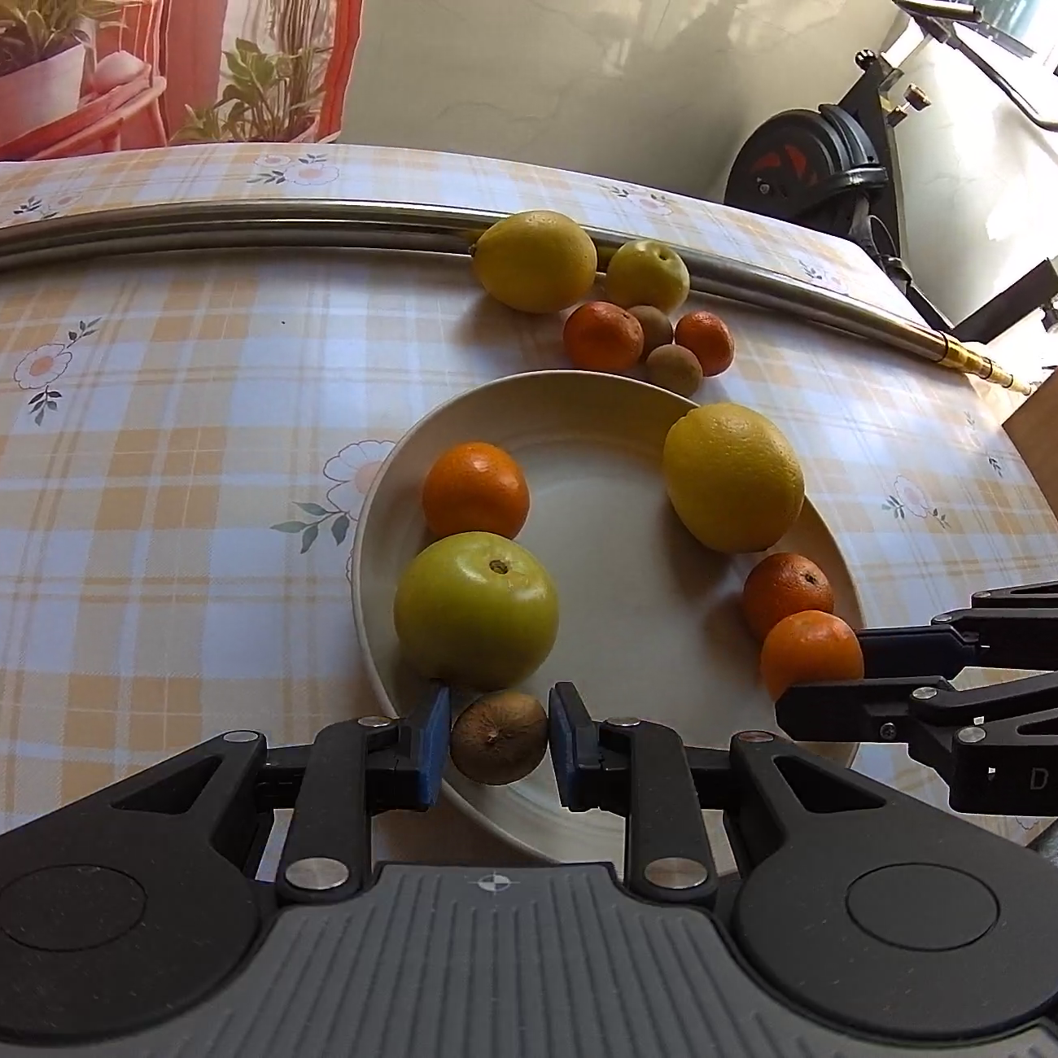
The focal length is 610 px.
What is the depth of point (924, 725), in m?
0.13
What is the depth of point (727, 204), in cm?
126.0
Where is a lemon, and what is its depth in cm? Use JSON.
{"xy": [735, 483], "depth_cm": 21.0}
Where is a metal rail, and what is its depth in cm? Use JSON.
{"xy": [264, 222], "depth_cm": 27.4}
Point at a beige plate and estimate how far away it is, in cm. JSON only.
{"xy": [653, 640], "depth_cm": 21.5}
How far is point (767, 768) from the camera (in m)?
0.08
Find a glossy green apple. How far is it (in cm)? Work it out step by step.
Location: (473, 601)
Endpoints: (396, 590), (556, 628)
Size in pixels = √((556 - 396)² + (628 - 590)²) = 164 px
Real size ≈ 4.5 cm
Depth = focal length × real size / size in pixels = 610 × 4.5 / 164 = 16.7 cm
